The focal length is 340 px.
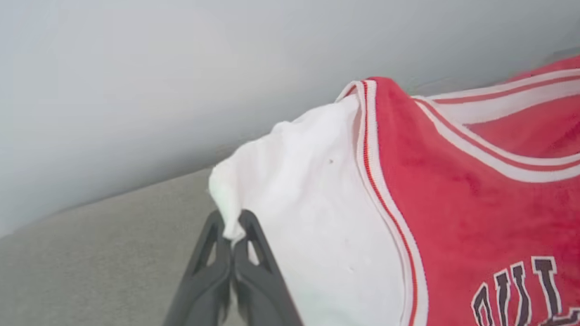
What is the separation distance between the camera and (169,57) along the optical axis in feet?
1.261

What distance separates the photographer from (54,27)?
30.1cm

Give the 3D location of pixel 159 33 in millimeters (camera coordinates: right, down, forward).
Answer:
(-137, -137, 355)

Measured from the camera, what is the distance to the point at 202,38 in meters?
0.384

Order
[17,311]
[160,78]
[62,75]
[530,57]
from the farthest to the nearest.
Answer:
[530,57] > [160,78] > [62,75] > [17,311]

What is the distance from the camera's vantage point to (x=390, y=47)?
525 millimetres

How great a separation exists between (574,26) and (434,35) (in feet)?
1.021

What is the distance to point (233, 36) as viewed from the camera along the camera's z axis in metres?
0.399

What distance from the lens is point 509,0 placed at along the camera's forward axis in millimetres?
537

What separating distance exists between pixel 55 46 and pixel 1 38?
0.047 meters

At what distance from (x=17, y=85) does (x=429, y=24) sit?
1.717ft

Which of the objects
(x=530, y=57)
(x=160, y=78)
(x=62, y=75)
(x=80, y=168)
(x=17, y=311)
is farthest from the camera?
(x=530, y=57)

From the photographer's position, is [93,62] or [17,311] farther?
[93,62]

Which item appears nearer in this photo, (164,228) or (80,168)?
(164,228)

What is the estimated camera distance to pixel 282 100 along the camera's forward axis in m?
0.532

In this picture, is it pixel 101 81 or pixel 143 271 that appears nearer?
pixel 143 271

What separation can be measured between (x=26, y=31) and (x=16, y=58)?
35 millimetres

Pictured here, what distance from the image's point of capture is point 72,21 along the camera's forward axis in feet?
1.002

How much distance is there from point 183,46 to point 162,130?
0.144 metres

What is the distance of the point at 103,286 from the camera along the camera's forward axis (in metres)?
0.284

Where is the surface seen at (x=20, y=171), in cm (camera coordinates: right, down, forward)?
(-36.4, 0.9, 41.8)

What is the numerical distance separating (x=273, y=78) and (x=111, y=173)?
274mm

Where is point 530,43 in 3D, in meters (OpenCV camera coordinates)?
(0.413, -0.205, 0.664)
